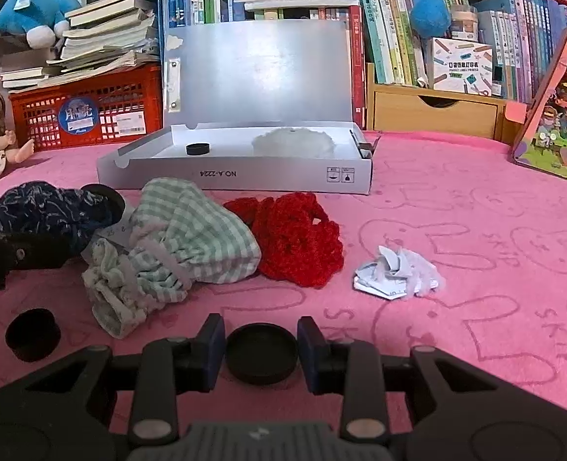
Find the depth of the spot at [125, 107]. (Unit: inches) 23.8
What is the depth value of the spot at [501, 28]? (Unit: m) 0.499
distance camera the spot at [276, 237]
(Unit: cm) 19.8
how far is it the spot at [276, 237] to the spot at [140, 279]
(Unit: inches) 3.0
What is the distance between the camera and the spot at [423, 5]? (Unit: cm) 51.2
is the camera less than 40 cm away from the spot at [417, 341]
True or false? True.
